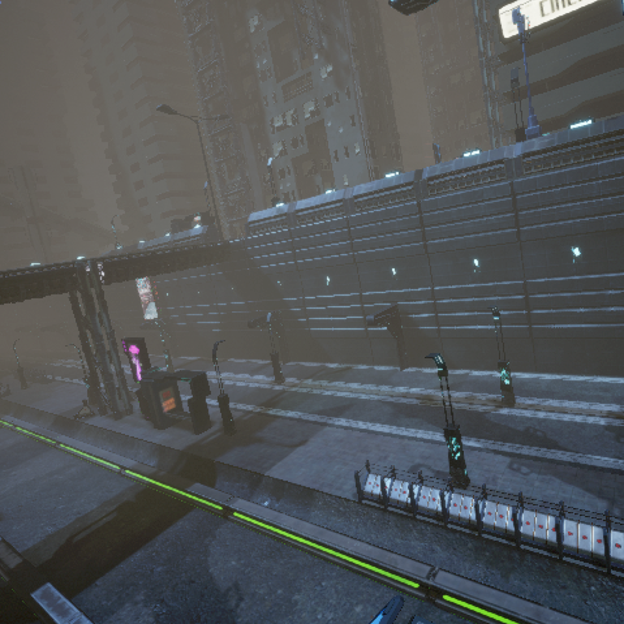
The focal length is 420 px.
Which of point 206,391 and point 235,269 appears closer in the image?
point 206,391

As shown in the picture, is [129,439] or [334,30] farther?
[334,30]

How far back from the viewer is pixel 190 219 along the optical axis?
162 ft

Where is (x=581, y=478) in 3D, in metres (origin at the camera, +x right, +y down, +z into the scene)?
(10.22, 6.26, 15.52)

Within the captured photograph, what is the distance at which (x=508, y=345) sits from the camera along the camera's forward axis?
86.0ft

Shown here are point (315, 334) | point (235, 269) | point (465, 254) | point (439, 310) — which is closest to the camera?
point (465, 254)

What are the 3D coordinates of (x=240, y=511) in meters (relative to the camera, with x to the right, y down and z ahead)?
(-3.05, 8.63, 18.97)

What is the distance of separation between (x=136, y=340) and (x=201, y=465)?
423 inches

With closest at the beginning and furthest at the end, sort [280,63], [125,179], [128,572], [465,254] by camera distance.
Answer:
[128,572]
[465,254]
[280,63]
[125,179]

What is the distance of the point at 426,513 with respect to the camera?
15.3 m

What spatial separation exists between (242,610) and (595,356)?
857 inches

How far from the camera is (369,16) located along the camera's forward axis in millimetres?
46540

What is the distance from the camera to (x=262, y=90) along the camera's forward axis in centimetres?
5119

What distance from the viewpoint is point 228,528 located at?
19.2m

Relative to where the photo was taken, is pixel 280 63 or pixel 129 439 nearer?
pixel 129 439

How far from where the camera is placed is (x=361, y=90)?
44.7 metres

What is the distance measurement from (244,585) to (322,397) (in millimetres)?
13993

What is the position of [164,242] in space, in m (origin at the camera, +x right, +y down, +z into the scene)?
(-16.53, -7.96, 48.01)

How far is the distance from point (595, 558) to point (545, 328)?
14983mm

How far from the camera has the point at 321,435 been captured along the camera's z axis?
76.9 feet

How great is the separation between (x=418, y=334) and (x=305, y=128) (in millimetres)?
31402

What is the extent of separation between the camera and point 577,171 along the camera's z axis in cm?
2121

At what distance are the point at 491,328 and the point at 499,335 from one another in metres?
0.62
